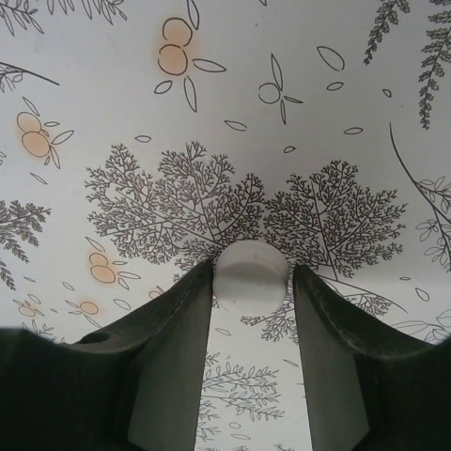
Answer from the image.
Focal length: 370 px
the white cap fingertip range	0.3 inches
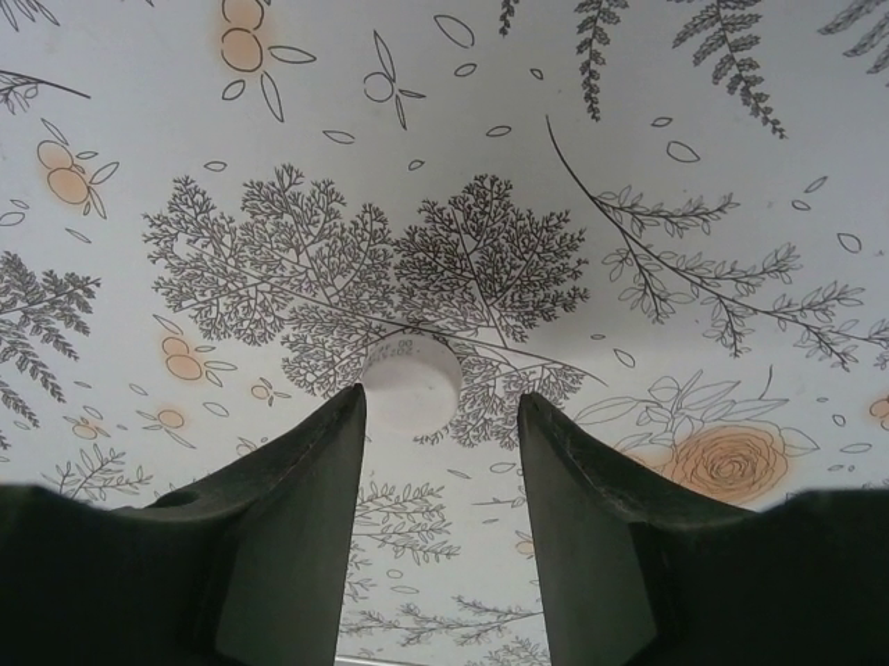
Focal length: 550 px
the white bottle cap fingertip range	0.4 inches
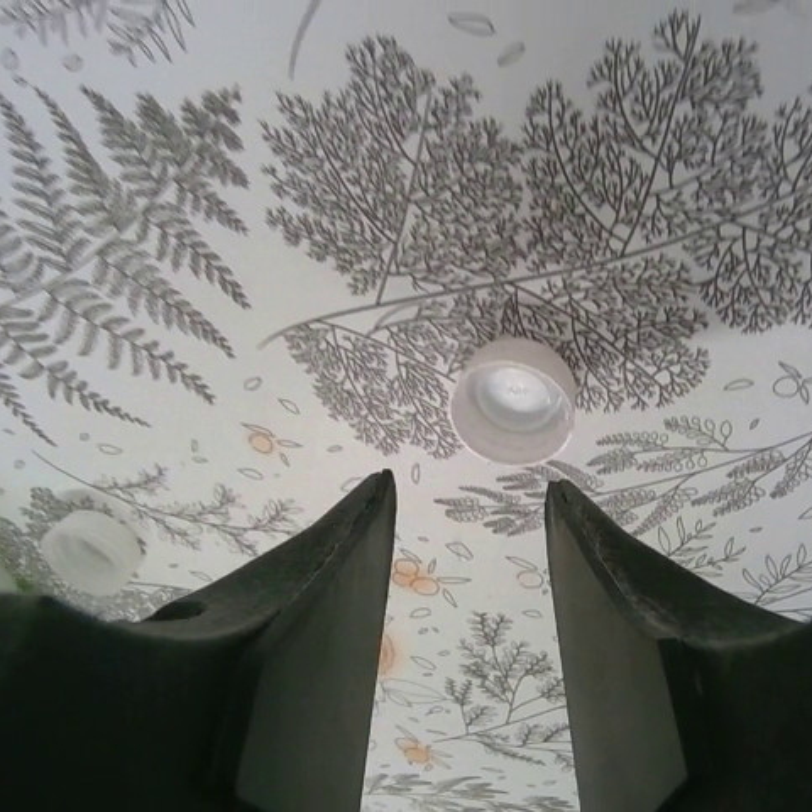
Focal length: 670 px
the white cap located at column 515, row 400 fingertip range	1.4 inches
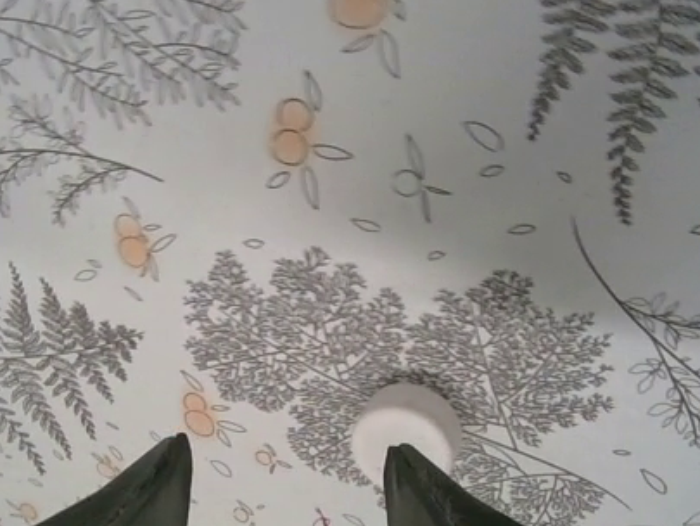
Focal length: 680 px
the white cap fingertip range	1.9 inches
